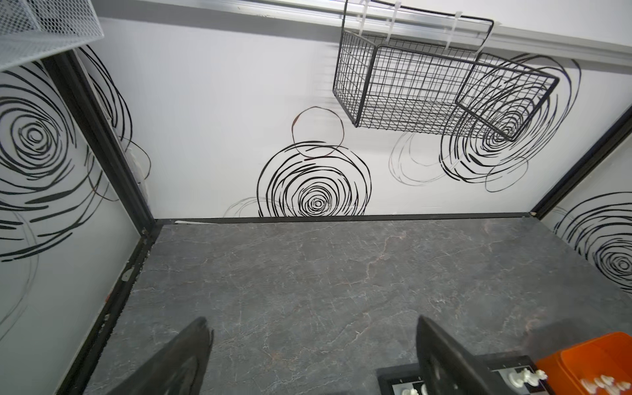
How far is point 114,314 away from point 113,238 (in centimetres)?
14.8

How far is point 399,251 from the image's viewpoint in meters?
0.550

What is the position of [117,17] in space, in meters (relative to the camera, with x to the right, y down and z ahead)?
(-0.309, -0.270, 0.347)

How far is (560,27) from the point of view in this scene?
0.409 meters

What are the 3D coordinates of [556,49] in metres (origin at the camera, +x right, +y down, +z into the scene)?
(0.468, -0.274, 0.427)

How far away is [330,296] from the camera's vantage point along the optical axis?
1.466 feet

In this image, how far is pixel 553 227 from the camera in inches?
28.43

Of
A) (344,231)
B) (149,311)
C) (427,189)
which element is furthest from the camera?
(427,189)

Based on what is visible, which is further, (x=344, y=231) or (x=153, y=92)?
(x=344, y=231)

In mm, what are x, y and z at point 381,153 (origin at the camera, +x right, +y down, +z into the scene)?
(169, -113, 557)

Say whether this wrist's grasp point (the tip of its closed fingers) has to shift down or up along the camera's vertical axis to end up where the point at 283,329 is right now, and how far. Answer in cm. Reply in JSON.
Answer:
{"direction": "down", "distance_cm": 16.2}

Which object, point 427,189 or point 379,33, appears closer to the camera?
point 379,33

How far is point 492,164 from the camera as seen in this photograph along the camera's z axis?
0.616 meters

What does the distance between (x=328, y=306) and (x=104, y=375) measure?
0.352 meters

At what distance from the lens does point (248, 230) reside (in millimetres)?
545

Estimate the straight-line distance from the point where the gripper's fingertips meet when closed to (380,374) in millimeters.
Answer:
358

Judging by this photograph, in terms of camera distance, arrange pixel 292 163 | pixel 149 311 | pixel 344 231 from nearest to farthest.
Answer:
pixel 149 311
pixel 292 163
pixel 344 231

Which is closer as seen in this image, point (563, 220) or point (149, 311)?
point (149, 311)

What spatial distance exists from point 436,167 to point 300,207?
15.19 inches

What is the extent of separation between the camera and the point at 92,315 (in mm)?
400

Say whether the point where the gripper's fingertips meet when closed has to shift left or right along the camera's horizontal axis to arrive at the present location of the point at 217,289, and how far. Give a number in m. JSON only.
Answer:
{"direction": "left", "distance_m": 0.187}

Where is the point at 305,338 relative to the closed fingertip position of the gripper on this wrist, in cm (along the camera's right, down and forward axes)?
(-1.5, 17.4, 29.2)

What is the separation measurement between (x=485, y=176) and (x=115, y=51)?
89.3 centimetres

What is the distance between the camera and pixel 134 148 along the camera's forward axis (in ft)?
1.548

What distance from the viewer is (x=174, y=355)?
0.071 metres

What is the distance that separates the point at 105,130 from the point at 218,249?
0.974ft

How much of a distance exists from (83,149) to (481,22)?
0.719m
